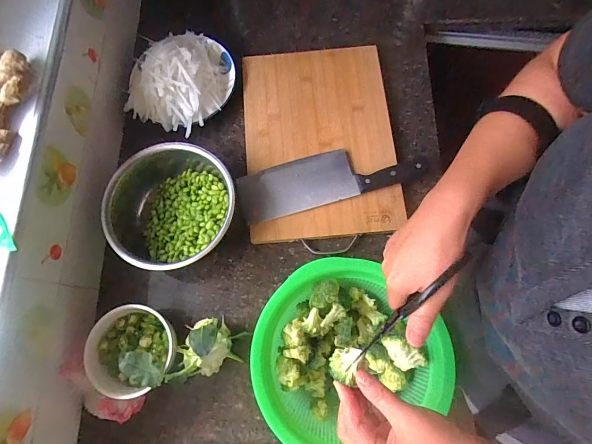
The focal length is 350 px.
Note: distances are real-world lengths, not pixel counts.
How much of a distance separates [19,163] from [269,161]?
32.2 centimetres

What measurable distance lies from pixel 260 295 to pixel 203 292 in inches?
3.38

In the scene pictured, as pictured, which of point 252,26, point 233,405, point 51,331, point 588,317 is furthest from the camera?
point 252,26

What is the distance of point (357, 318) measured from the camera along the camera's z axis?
482mm

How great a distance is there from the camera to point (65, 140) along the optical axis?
0.463 metres

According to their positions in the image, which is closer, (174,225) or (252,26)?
(174,225)

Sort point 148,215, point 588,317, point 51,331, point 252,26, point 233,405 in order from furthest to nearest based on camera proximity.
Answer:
point 252,26 → point 148,215 → point 233,405 → point 51,331 → point 588,317

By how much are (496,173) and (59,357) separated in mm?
544

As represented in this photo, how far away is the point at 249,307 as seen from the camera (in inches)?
20.32

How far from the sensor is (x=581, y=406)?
24.1 centimetres

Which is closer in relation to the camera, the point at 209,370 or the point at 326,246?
the point at 209,370

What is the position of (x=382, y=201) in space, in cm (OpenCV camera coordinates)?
(13.4, -3.2, 53.9)

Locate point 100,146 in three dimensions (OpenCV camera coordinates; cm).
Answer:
(-29.8, -11.5, 53.3)

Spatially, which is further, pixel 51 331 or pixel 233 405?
pixel 233 405

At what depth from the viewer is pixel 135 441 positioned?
0.478 m

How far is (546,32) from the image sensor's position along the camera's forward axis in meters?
0.696

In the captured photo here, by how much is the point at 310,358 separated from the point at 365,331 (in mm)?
86

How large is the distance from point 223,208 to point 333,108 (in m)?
0.252

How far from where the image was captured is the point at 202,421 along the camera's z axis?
18.87 inches

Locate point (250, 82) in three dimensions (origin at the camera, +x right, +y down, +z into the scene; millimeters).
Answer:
(-80, -243, 607)

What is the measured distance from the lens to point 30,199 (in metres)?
0.405

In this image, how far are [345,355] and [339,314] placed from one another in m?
0.098

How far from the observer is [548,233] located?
0.268 meters
